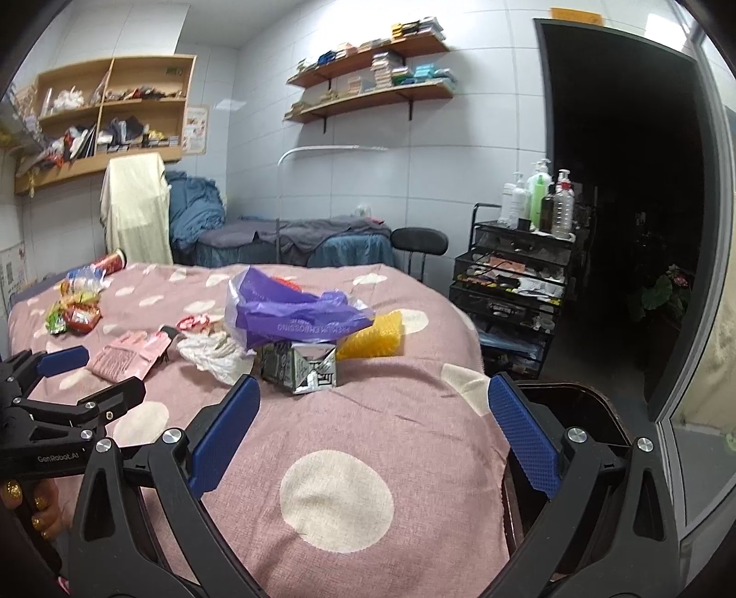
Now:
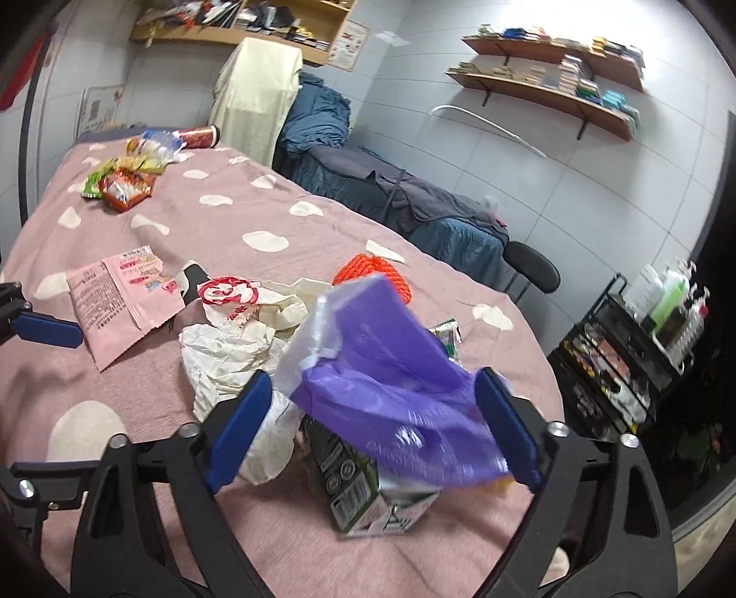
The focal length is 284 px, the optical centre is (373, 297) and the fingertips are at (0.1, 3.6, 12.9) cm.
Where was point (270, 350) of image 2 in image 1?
[227, 338]
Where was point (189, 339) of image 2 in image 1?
[182, 345]
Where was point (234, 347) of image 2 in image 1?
[207, 340]
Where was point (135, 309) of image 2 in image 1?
[142, 352]
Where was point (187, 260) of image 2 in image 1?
[159, 326]
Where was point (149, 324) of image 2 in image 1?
[154, 356]
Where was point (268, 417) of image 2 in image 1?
[234, 355]
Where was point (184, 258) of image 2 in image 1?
[155, 327]
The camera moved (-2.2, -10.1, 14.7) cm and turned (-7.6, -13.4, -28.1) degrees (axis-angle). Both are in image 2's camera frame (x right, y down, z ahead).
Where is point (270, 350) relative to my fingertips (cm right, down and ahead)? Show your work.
In image 1: (227, 338)
Lens distortion: too large to triangulate
Estimated depth ≈ 19.3 cm
Right of the camera ≈ -7.4 cm
Down from the camera ≈ 3.8 cm
From the fingertips = (right, down, depth) - fingertips = (-7.4, 3.8, 19.3) - (0.1, 3.6, 12.9) = (-7.5, 0.2, 6.4) cm
Would closing now pinch that exact spot? no
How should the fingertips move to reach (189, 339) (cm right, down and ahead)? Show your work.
In image 1: (182, 345)
Lens distortion: too large to triangulate
Estimated depth ≈ 15.3 cm
Right of the camera ≈ -11.8 cm
Down from the camera ≈ 2.7 cm
From the fingertips = (right, down, depth) - fingertips = (-11.8, 2.7, 15.3) - (0.1, 3.6, 12.9) = (-11.9, -0.9, 2.4) cm
Would closing now pinch that exact spot? no
